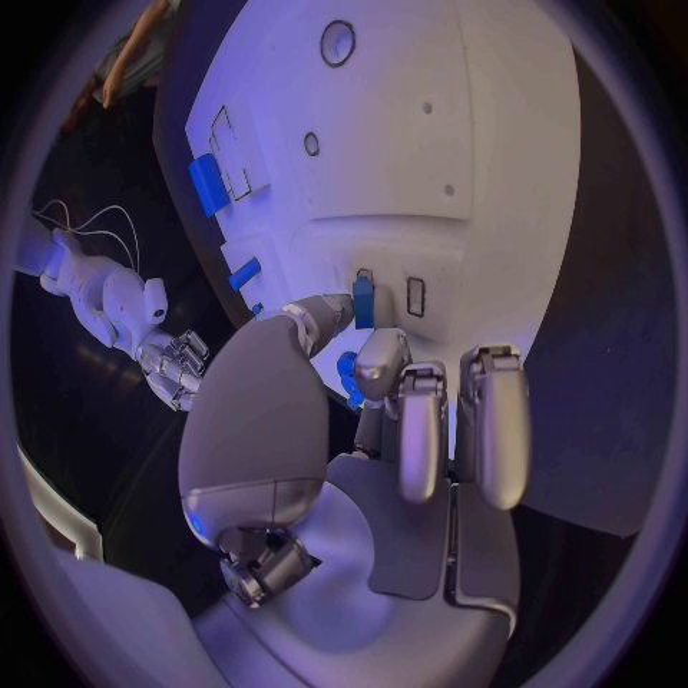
Guess how far the spot at column 254, row 162 is from the lens.
=> 12.1 centimeters.
Guess how far the spot at column 263, row 174 is from the lens.
=> 12.9 centimeters.
Guess how far the spot at column 439, row 235 is from the lens.
=> 9.2 centimeters.
Guess how far the spot at column 447, row 241 is from the lens.
=> 9.1 centimeters.
